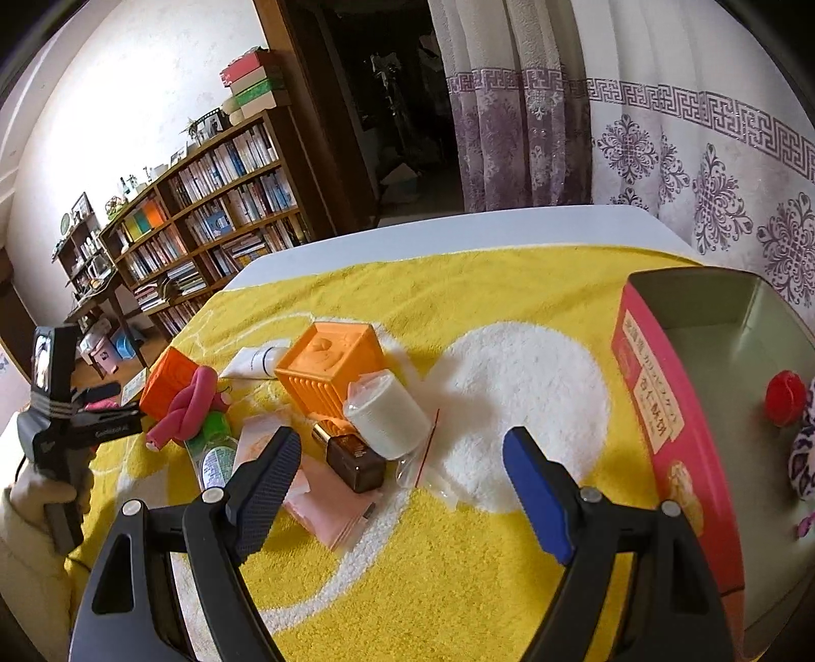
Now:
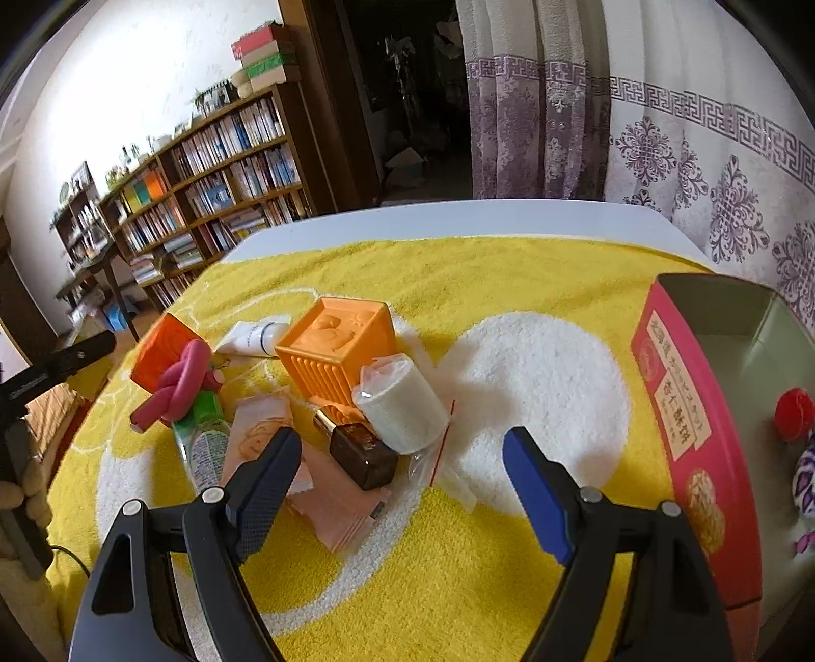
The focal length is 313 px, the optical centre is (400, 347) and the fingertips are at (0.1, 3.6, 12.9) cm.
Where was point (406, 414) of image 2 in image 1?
[389, 423]
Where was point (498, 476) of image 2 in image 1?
[479, 477]
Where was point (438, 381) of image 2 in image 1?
[424, 392]
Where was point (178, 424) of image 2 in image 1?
[189, 443]
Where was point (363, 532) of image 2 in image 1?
[358, 532]
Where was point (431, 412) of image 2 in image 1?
[413, 420]
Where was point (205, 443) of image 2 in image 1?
[214, 458]
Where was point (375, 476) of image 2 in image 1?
[365, 480]
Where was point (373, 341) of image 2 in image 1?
[361, 359]
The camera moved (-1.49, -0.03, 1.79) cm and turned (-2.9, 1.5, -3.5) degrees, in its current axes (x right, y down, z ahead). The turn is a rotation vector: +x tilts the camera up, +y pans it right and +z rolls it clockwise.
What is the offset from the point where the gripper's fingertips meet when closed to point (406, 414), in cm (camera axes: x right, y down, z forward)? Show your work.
Match in image 1: (389, 423)
Lens distortion: small
Without the rotation = (389, 423) rotated by (2.9, -1.5, 3.5) degrees = (377, 405)
Disparity in x = 377 - 406 = -29 px
Pixels from centre = 377 - 400 = -23 px
Depth = (focal length × move right - pixels from centre × move ahead) / disparity = (313 × (-1.49) - (-23) × 1.79) / (-29) = (-466.37 - (-41.17)) / (-29) = -425.2 / (-29) = 14.7 cm
Right of the camera = (x - centre x) × depth / focal length = (406 - 400) × 14.7 / 313 = 0.3 cm
Down from the camera = (y - centre y) × depth / focal length = (414 - 347) × 14.7 / 313 = 3.1 cm
Offset = (right, down, depth) - fingertips = (0.3, 3.1, 14.7) - (0.1, 3.6, 12.9) = (0.2, -0.5, 1.8) cm
Would closing now pinch that exact spot? no
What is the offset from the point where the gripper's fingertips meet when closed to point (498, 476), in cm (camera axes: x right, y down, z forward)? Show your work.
Match in image 1: (479, 477)
Lens distortion: too large to triangulate
Estimated depth ≈ 14.5 cm
Right of the camera ≈ 5.0 cm
Down from the camera ≈ 6.6 cm
Offset = (right, down, depth) - fingertips = (5.0, 6.6, 14.5) - (0.1, 3.6, 12.9) = (4.9, 3.0, 1.6) cm
Would closing now pinch that exact spot? no
